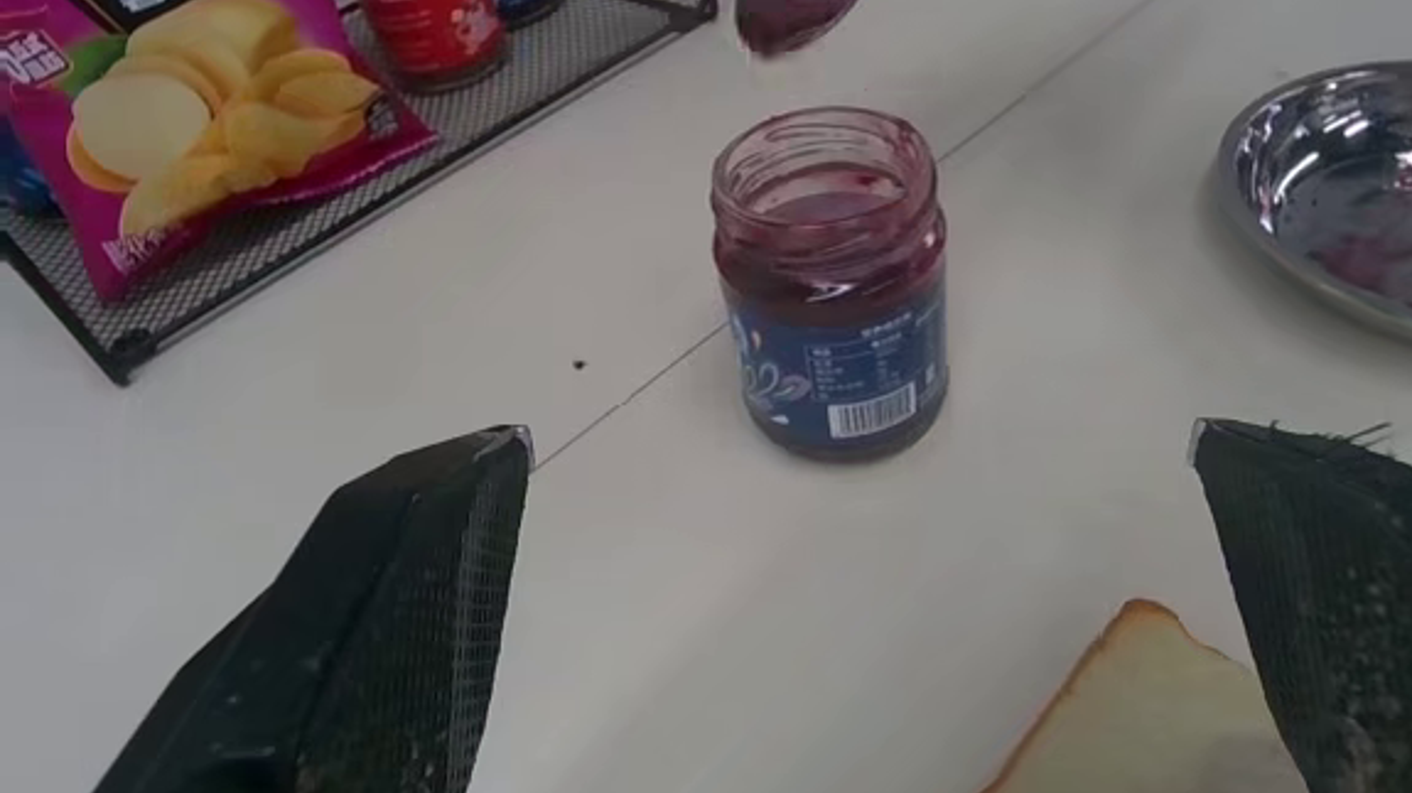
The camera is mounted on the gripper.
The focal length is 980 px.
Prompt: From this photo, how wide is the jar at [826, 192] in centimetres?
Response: 5.3 cm

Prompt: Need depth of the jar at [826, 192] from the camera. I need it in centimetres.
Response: 22.5 cm

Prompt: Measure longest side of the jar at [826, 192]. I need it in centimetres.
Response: 8.9 cm

